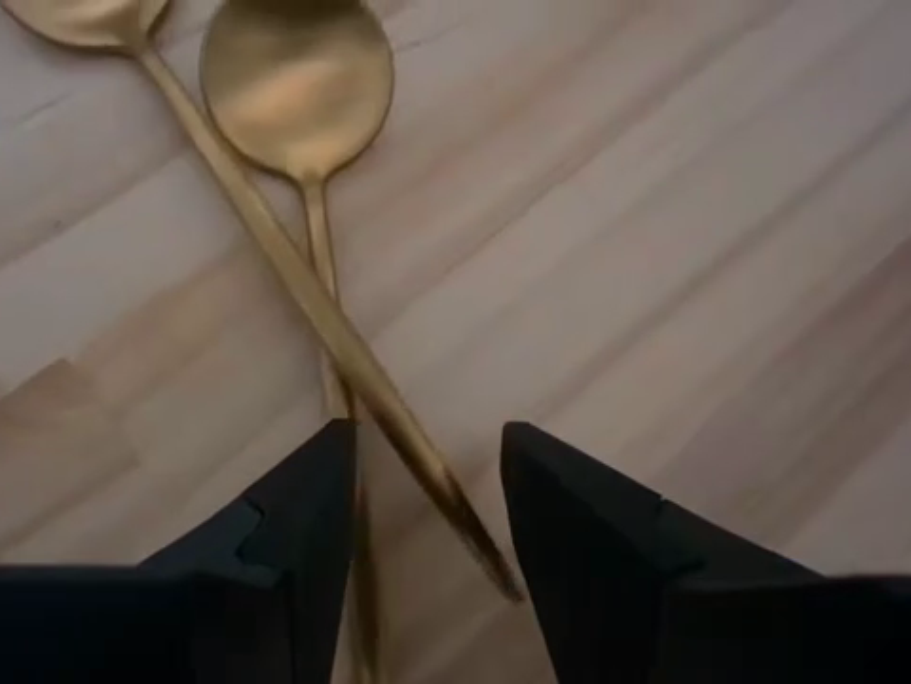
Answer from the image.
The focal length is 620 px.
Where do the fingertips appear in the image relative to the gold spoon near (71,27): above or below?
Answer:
below
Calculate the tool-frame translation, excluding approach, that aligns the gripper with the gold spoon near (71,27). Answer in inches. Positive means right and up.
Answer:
[-3.0, 2.9]
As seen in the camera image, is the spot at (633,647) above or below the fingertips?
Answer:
below
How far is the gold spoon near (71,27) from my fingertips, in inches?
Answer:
4.6
